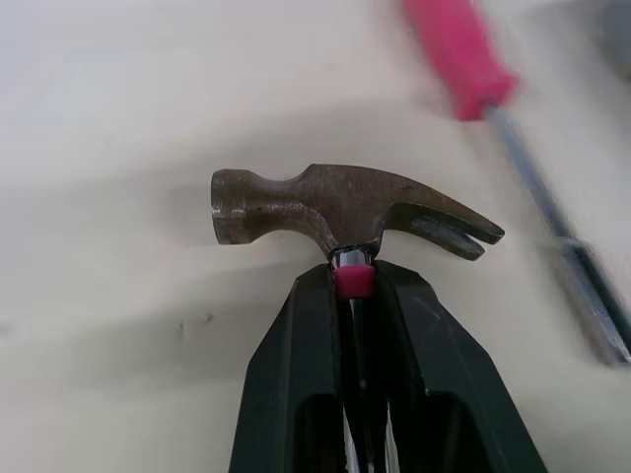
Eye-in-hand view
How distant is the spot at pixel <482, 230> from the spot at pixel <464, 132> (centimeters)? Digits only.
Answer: 4.4
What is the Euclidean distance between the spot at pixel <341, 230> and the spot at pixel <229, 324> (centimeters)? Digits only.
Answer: 3.9
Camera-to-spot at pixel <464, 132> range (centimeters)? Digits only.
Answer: 12.7
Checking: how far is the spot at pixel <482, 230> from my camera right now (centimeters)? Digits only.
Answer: 9.8
